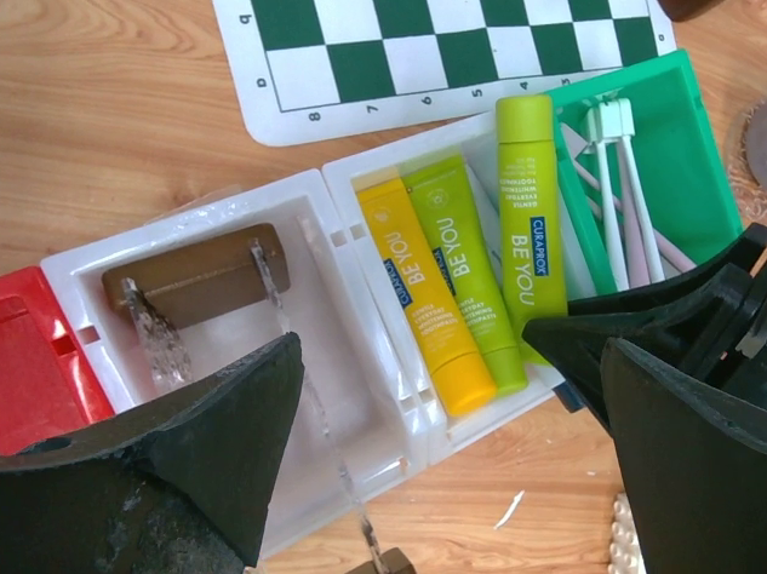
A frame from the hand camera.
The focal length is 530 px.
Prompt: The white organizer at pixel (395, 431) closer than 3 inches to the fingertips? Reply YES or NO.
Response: NO

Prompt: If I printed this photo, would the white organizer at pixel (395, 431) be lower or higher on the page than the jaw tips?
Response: lower

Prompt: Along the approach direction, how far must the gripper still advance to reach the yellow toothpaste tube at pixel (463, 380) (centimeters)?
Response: 4.8 centimeters

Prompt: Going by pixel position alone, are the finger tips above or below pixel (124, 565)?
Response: above

